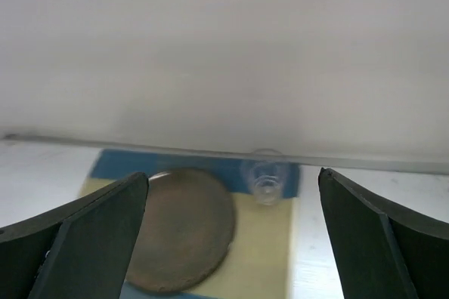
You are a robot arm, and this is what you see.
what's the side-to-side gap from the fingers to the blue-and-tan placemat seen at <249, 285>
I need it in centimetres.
right by 1.6 centimeters
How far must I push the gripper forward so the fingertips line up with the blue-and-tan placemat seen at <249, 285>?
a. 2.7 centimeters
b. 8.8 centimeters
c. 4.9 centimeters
c
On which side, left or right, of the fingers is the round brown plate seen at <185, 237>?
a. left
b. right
a
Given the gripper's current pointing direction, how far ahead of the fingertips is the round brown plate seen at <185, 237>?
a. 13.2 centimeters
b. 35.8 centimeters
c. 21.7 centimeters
a
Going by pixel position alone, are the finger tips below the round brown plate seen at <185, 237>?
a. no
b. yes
a
